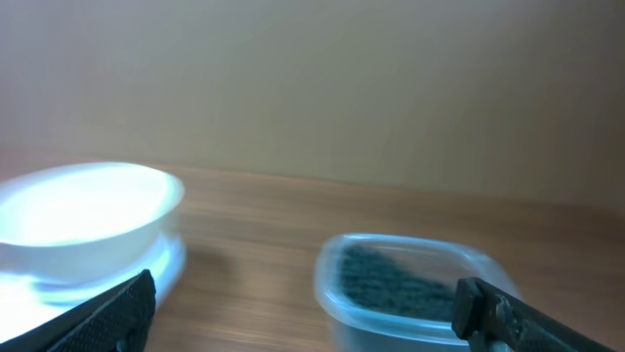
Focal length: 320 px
- the white bowl @ x=85, y=211 left-right offset (inches): 11 to the left
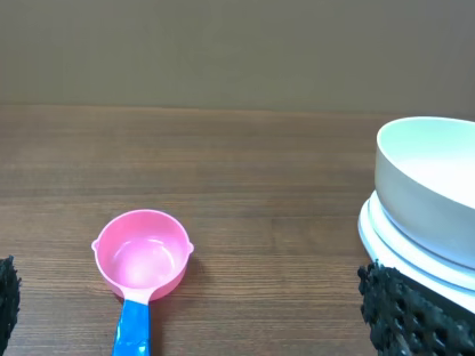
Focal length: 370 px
- the scoop @ x=142, y=247 left-right offset (inches): 2 to the left
